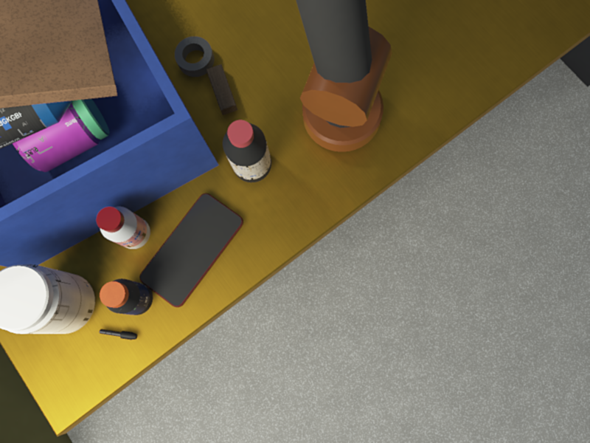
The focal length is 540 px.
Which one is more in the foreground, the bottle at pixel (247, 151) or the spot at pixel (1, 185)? the bottle at pixel (247, 151)
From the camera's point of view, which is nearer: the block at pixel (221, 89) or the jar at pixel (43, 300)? the jar
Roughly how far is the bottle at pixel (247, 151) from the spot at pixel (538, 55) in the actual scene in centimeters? 45.1 cm
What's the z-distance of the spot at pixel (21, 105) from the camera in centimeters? 62.1 cm
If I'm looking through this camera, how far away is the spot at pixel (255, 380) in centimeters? 138.5 cm
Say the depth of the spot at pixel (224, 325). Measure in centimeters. 141.7 cm
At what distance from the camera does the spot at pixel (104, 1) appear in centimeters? 81.7 cm
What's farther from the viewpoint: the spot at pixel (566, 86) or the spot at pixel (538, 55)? the spot at pixel (566, 86)
